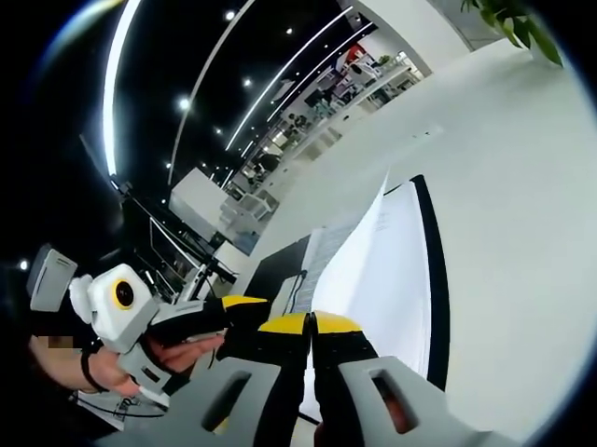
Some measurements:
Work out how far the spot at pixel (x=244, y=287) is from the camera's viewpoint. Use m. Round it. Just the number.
0.5
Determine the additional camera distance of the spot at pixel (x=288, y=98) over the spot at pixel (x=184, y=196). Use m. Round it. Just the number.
0.7
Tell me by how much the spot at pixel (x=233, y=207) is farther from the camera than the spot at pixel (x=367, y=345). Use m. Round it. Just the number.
3.6
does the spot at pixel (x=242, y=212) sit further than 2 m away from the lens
yes
